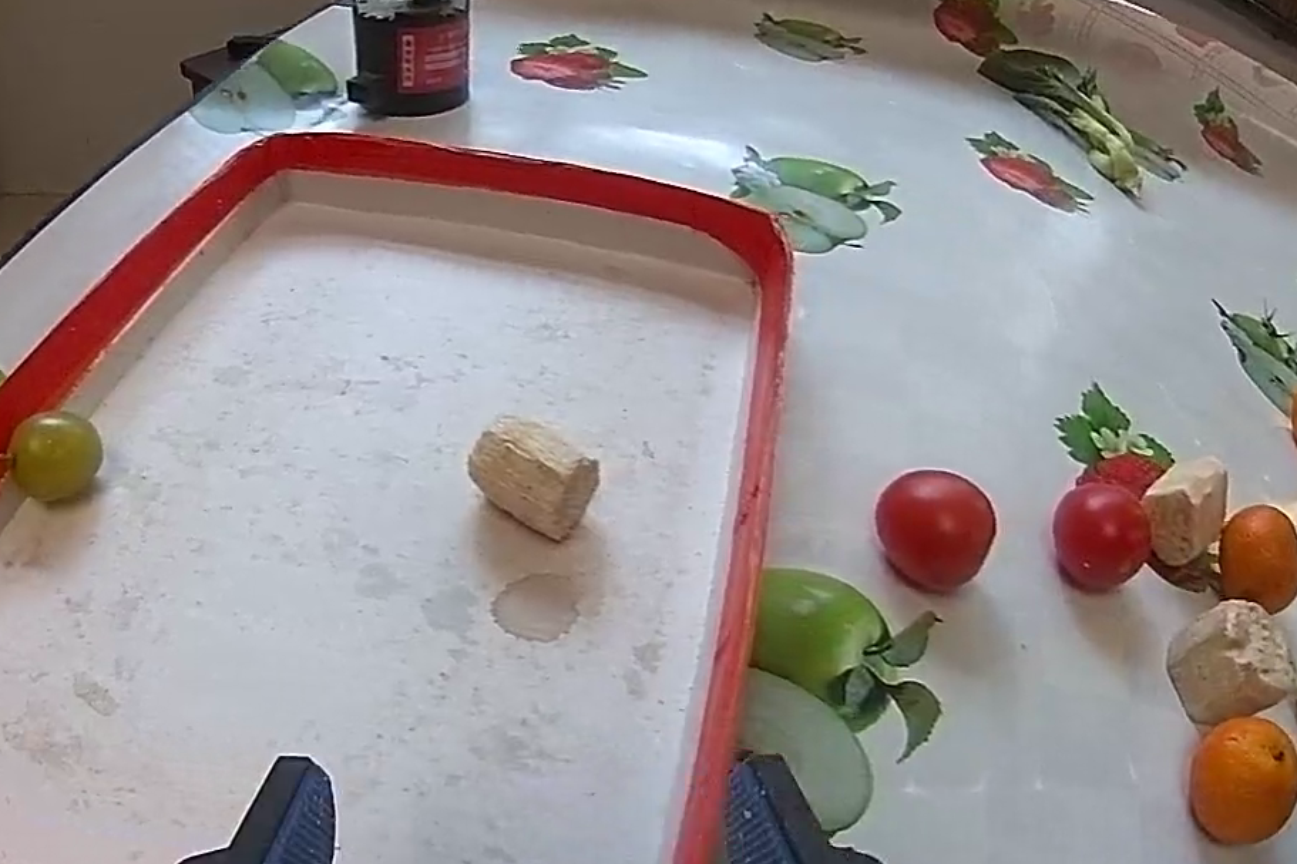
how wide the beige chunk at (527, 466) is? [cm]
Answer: Approximately 3.2 cm.
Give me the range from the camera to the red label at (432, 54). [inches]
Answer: Approximately 14.6 in.
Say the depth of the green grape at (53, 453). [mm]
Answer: Approximately 215 mm.
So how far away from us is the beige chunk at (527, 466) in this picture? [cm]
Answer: Approximately 21.4 cm.
